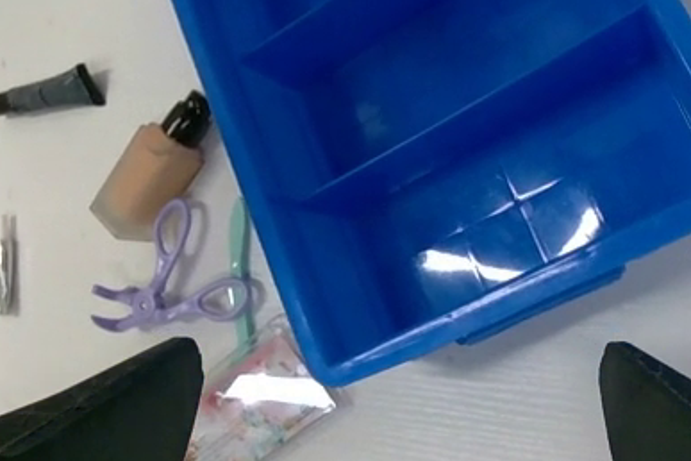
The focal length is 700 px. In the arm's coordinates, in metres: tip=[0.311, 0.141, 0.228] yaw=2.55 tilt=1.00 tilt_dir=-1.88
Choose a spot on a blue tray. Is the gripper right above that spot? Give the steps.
Blue tray: pixel (434, 192)
Spot straight below the gripper: (589, 335)
Offset right in the picture ~ -0.079 m
Offset up in the picture ~ 0.075 m
Picture right, in the arm's axes = (cos(yaw), sin(yaw)) = (cos(2.55), sin(2.55)) = (-0.830, 0.558)
Picture up, in the arm's axes = (-sin(yaw), cos(yaw)) = (-0.558, -0.830)
Move = offset right * picture right + offset up * picture up = -0.079 * (-0.830, 0.558) + 0.075 * (-0.558, -0.830) = (0.024, -0.106) m
Target = tip + move = (0.311, 0.141) + (0.024, -0.106) = (0.335, 0.035) m
Distance to move = sqrt(0.024**2 + (-0.106)**2) = 0.109 m
Lined up (within 0.02 m)? 0.109 >= 0.02, so no
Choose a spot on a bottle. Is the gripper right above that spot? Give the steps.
Bottle: pixel (161, 163)
Spot straight below the gripper: (589, 335)
Offset right in the picture ~ -0.240 m
Offset up in the picture ~ 0.097 m
Picture right, in the arm's axes = (cos(yaw), sin(yaw)) = (cos(2.55), sin(2.55)) = (-0.830, 0.558)
Picture up, in the arm's axes = (-sin(yaw), cos(yaw)) = (-0.558, -0.830)
Move = offset right * picture right + offset up * picture up = -0.240 * (-0.830, 0.558) + 0.097 * (-0.558, -0.830) = (0.145, -0.214) m
Target = tip + move = (0.311, 0.141) + (0.145, -0.214) = (0.456, -0.073) m
Distance to move = sqrt(0.145**2 + (-0.214)**2) = 0.258 m
Lined up (within 0.02 m)? 0.258 >= 0.02, so no
